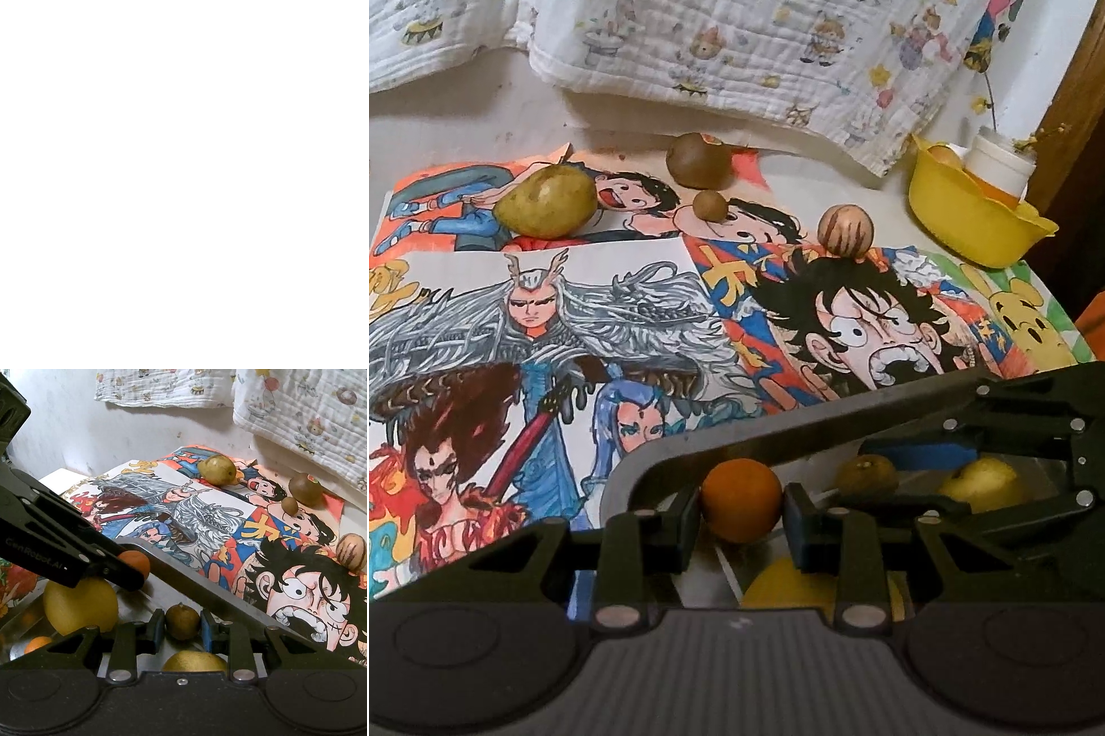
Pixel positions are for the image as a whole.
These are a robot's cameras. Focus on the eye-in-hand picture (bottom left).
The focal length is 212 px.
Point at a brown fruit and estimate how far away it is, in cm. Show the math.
Location: (182, 622)
Endpoints: (182, 603), (182, 642)
Size in the image = 642 - 603 = 39 px
Real size ≈ 2.7 cm
Distance = focal length · real size / size in the image = 212 · 2.7 / 39 = 14.7 cm
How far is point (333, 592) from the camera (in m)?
0.197
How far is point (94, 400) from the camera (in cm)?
51.4
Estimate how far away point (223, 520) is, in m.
0.268
